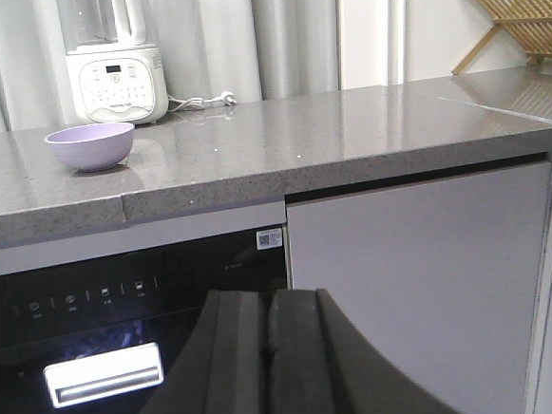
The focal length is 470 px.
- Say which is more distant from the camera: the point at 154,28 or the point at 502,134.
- the point at 154,28
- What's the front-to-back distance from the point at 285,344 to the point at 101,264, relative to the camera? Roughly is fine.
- about 579 millimetres
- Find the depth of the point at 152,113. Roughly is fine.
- about 1052 millimetres
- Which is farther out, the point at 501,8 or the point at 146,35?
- the point at 501,8
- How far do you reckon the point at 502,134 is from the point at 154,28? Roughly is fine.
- about 841 millimetres
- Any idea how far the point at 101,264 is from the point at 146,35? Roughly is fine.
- about 589 millimetres
